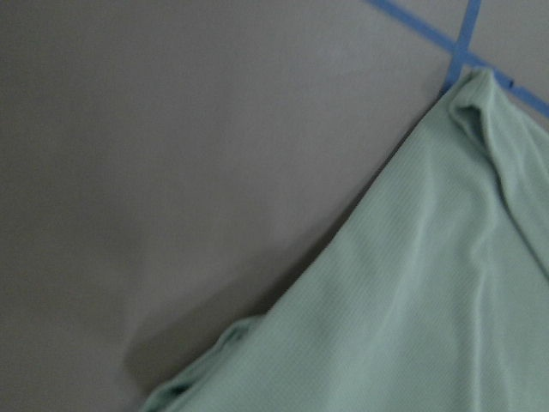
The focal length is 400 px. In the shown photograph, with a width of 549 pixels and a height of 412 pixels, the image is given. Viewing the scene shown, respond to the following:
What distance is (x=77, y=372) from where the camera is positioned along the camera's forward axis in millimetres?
174

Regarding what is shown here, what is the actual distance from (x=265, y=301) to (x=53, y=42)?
0.153 m

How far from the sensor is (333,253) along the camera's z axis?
0.695 ft

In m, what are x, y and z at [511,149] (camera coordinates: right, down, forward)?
(0.151, -0.037, 0.255)

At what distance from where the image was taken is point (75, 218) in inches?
6.86

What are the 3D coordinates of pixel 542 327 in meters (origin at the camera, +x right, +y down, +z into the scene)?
(0.179, 0.080, 0.266)

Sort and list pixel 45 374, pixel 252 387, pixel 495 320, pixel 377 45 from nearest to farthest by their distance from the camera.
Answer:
pixel 45 374 → pixel 252 387 → pixel 377 45 → pixel 495 320

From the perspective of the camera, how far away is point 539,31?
272 millimetres

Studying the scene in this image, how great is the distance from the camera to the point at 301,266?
0.689ft

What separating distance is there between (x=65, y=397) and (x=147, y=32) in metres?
0.168

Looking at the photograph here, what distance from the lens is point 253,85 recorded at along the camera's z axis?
20.3 centimetres

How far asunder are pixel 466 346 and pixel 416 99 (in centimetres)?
15.0

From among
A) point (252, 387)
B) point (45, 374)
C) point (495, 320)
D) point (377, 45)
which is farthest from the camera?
point (495, 320)

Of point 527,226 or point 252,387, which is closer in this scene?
point 252,387

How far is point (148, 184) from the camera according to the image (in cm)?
18.5

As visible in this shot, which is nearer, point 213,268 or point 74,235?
point 74,235

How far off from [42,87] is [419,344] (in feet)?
0.762

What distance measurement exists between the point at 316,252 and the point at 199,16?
0.132 meters

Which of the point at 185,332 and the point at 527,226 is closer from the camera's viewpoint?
the point at 185,332

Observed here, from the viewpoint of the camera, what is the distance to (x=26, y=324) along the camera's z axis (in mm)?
168

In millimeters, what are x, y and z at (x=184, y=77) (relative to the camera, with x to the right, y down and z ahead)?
(-44, -63, 191)

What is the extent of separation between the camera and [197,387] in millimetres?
185

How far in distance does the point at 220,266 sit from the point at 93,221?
0.061m
